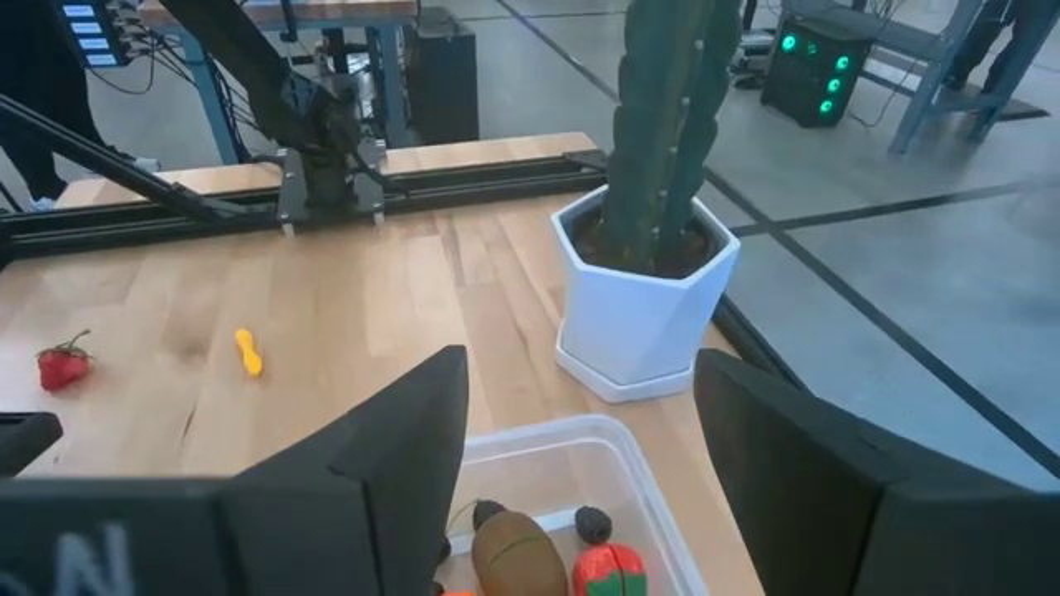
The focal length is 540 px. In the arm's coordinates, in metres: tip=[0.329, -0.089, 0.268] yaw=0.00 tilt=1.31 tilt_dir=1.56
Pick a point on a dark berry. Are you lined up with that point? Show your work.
Dark berry: at (592, 525)
Going straight down, the gripper lands: below the picture
Error right in the picture ≈ 0.037 m
Error up in the picture ≈ 0.122 m
Picture right, in the arm's axes = (cos(yaw), sin(yaw)) = (cos(0.00), sin(0.00)) = (1.000, 0.000)
Picture up, in the arm's axes = (-sin(yaw), cos(yaw)) = (0.000, 1.000)
Move = error right * picture right + error up * picture up = 0.037 * (1.000, 0.000) + 0.122 * (0.000, 1.000) = (0.037, 0.122) m
Goal = tip + move = (0.329, -0.089) + (0.037, 0.122) = (0.366, 0.033) m
Distance to move = sqrt(0.037^2 + 0.122^2) = 0.127 m
Lined up (within 0.02 m)? 0.127 >= 0.02, so no
